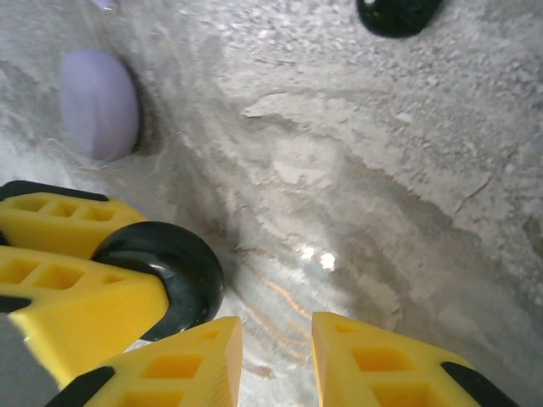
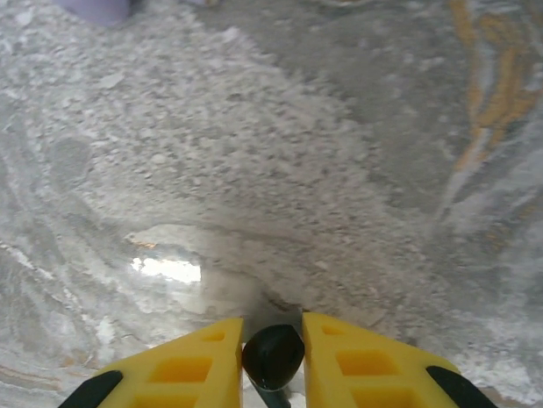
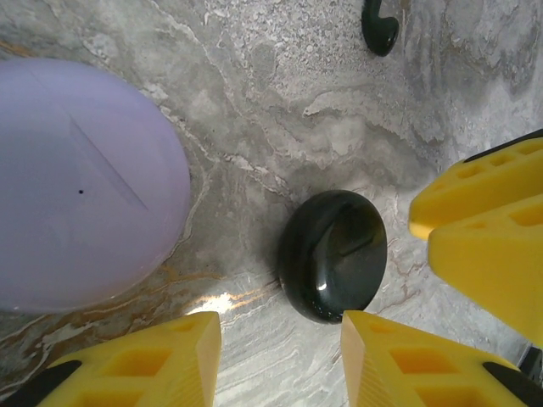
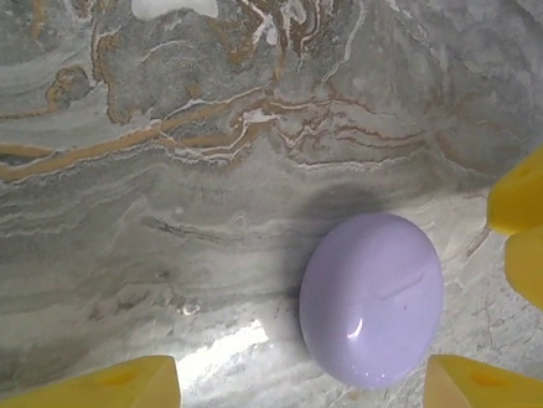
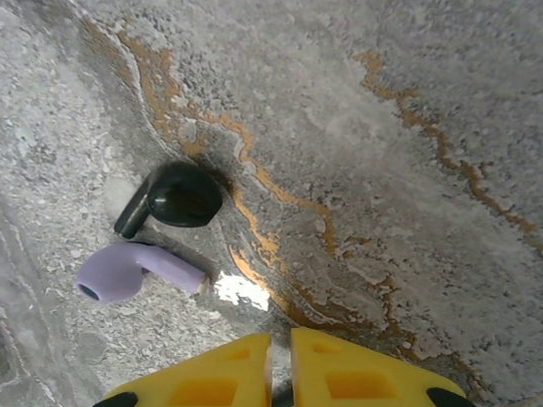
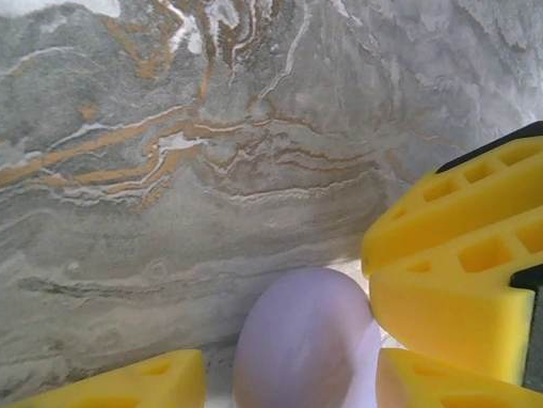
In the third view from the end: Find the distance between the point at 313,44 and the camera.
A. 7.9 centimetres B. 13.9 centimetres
B
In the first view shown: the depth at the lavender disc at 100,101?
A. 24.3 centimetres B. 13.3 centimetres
B
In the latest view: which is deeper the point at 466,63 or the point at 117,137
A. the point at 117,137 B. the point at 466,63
B
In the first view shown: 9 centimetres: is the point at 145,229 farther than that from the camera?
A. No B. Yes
B
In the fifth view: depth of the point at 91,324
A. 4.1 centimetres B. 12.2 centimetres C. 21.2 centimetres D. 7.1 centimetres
B
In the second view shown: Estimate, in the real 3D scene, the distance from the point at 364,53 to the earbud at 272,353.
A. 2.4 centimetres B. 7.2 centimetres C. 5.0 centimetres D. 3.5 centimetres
B
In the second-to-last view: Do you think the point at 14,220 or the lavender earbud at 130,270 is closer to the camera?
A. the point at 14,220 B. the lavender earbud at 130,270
B
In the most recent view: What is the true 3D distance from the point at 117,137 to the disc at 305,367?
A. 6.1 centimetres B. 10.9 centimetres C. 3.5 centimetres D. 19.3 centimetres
A
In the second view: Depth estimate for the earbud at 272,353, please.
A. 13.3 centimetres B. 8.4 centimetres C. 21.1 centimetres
B
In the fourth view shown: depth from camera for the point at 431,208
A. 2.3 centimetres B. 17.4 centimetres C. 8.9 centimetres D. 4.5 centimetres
B
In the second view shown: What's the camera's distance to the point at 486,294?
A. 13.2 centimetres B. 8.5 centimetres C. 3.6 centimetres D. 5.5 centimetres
B
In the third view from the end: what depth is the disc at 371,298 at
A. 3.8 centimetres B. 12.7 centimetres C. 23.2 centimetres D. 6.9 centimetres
B
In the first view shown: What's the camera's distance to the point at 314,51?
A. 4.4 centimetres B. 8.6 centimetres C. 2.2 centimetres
B
